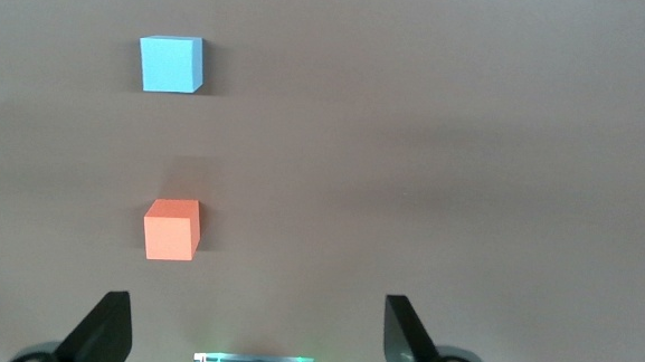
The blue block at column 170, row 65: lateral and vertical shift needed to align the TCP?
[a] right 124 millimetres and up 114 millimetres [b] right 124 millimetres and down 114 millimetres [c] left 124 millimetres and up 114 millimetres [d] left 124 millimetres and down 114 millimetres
c
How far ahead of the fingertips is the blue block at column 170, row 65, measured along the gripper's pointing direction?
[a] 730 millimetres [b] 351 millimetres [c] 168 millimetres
b
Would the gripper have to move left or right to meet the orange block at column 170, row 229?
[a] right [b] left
b
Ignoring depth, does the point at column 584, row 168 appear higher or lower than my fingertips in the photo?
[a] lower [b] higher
b
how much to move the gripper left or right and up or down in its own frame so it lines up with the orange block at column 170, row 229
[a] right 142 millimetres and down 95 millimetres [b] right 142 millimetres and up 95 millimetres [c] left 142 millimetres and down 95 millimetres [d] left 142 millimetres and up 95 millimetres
c
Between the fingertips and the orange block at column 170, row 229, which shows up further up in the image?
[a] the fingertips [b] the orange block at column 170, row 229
b
